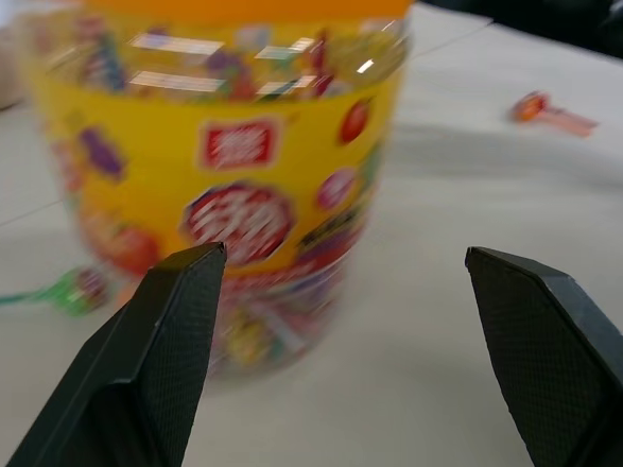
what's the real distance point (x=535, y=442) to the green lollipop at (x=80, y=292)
21.6 centimeters
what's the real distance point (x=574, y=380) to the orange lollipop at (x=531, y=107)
44.6 centimeters
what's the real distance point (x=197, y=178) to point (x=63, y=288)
15.1 centimeters
